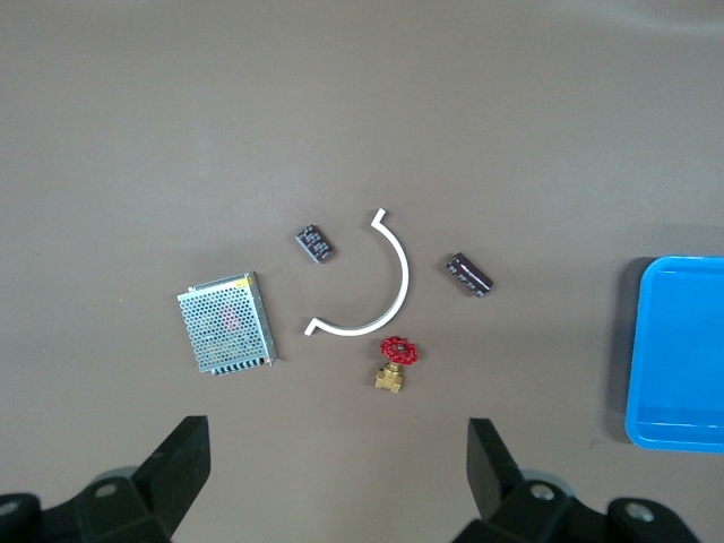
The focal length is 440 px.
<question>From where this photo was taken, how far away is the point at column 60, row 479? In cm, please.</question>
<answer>66.4 centimetres</answer>
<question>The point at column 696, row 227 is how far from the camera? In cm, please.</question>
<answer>58.7 centimetres</answer>
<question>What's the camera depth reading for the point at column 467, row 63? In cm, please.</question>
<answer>57.3 centimetres</answer>
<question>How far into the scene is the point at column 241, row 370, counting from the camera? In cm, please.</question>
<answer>63.4 centimetres</answer>
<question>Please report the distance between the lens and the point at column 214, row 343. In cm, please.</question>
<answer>59.8 centimetres</answer>
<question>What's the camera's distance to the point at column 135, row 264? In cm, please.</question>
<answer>62.1 centimetres</answer>
